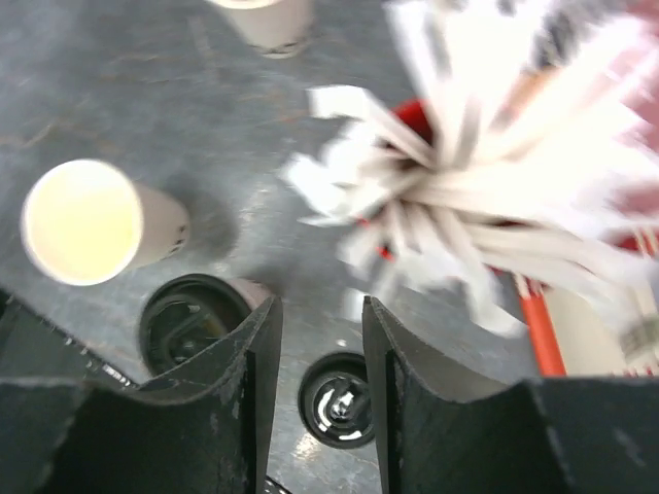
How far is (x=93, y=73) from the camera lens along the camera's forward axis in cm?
39.6

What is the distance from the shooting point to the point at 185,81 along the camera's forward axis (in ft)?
1.272

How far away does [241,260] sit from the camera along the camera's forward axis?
15.22 inches

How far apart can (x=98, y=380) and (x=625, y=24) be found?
47.6 centimetres

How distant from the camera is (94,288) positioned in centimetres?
40.1

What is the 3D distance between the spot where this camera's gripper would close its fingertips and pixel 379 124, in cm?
9.4

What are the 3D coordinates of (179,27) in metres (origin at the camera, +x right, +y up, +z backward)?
(-0.143, 0.214, -0.387)

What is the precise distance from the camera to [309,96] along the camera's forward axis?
14.84 inches

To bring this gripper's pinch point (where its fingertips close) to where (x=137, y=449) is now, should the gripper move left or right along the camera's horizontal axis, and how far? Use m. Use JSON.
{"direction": "left", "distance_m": 0.019}

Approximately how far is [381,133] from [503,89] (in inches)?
2.31

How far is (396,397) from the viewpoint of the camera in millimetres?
80

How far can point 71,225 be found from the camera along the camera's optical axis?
296mm

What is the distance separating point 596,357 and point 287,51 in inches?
15.51

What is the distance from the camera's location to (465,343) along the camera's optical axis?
0.369 m

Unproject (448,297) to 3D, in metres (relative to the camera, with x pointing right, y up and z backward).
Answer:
(0.111, -0.046, -0.370)

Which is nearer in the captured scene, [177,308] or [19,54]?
[177,308]

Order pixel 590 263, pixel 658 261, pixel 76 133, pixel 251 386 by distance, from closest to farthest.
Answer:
pixel 251 386, pixel 590 263, pixel 658 261, pixel 76 133

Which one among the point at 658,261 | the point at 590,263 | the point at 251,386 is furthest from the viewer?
the point at 658,261

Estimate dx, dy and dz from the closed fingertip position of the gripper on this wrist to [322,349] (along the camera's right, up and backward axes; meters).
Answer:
(-0.003, -0.075, -0.233)

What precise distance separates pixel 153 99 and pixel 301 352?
285 mm

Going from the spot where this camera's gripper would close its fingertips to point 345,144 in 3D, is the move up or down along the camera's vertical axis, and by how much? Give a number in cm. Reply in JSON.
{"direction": "up", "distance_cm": 6.3}

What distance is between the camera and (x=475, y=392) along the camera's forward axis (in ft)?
0.221

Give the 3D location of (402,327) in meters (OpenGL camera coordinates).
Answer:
(0.021, -0.022, -0.111)

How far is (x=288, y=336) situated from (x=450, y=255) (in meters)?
0.237

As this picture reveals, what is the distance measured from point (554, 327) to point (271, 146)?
0.307 metres

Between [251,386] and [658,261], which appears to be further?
[658,261]

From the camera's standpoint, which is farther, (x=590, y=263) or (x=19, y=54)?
(x=19, y=54)
